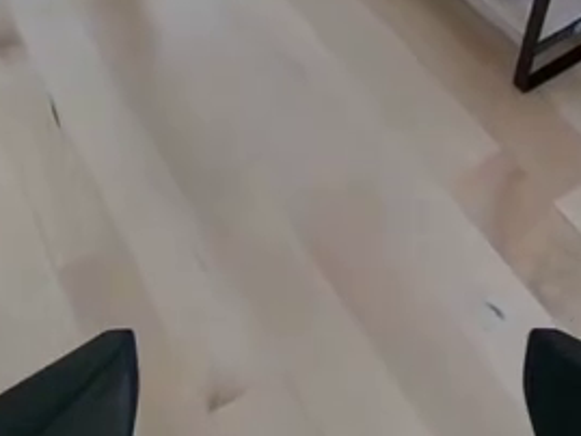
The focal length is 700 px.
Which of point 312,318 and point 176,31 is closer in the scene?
point 312,318

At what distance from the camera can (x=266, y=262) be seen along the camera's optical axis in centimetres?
42.5

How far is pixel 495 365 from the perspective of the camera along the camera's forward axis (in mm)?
378

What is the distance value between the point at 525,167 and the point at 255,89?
18.9 cm

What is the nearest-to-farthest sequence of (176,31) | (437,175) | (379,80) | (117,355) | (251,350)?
(117,355)
(251,350)
(437,175)
(379,80)
(176,31)

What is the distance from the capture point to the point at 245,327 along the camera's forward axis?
0.404 metres

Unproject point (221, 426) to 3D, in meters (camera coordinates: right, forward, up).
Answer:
(-0.038, 0.375, -0.113)

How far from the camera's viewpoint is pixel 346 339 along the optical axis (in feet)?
1.292

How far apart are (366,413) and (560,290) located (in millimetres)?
131

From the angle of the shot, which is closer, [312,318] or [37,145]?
[312,318]

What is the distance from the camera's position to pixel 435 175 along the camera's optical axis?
445mm

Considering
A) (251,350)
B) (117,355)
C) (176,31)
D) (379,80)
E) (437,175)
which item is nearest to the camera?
(117,355)

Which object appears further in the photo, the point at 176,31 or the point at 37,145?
the point at 176,31

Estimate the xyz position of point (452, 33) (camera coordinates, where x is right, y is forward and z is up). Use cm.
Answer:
(11.5, 50.6, 13.1)

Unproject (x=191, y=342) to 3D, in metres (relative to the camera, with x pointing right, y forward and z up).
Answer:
(-0.058, 0.403, -0.072)

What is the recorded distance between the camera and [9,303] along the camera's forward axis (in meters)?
0.427

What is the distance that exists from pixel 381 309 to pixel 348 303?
19 millimetres

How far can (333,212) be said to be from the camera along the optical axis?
43.8 cm

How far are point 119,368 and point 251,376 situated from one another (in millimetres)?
308

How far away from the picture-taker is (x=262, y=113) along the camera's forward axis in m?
0.485

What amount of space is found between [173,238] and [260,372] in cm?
10.5

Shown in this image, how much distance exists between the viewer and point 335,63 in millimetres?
501

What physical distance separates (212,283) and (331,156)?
11.5 cm
